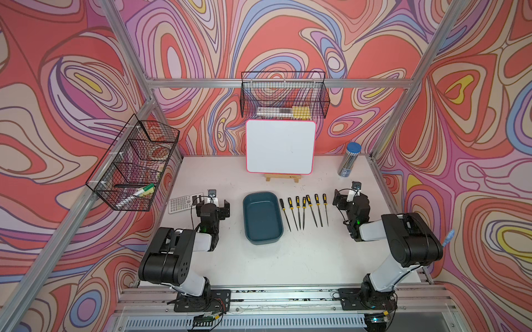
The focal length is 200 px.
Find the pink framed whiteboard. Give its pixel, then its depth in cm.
(273, 146), 102.6 cm
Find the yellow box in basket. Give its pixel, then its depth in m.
(299, 113), 0.838 m
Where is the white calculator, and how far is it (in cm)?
(179, 204), 99.9 cm
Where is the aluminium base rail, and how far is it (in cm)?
(251, 308), 73.8 cm
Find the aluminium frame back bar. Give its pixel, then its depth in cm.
(402, 83), 91.2 cm
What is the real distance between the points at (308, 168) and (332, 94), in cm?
38.0
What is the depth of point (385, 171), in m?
1.178
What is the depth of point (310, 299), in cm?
76.4
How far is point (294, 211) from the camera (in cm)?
98.8
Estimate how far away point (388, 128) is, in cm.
109.3
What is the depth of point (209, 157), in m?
1.252
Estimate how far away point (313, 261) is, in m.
0.845
